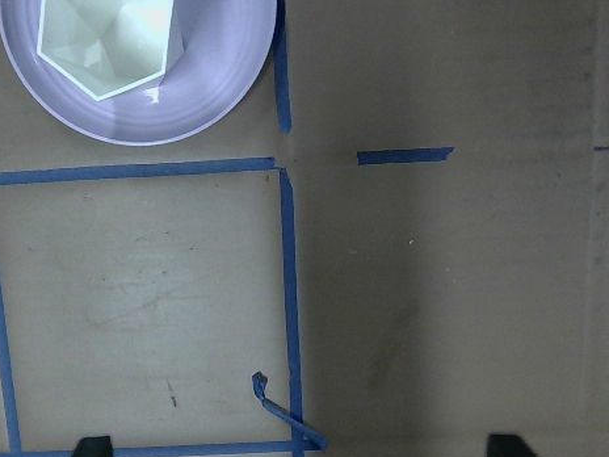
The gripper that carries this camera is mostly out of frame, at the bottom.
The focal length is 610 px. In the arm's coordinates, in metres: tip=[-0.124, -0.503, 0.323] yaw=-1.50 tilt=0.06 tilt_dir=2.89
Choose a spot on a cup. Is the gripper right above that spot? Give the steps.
Cup: at (105, 29)
Spot straight below the gripper: (279, 227)
Error right in the image ≈ -0.129 m
Error up in the image ≈ 0.150 m
Image right, in the arm's axes = (cos(yaw), sin(yaw)) = (cos(-1.50), sin(-1.50)) = (0.071, -0.997)
Image up, in the arm's axes = (-sin(yaw), cos(yaw)) = (0.997, 0.071)
Move = error right × image right + error up × image up = -0.129 × (0.071, -0.997) + 0.150 × (0.997, 0.071) = (0.140, 0.139) m
Goal = tip + move = (-0.124, -0.503) + (0.140, 0.139) = (0.016, -0.364) m
Distance to move = √(0.140² + 0.139²) = 0.197 m
Lined up (within 0.02 m)? 0.197 ≥ 0.02, so no
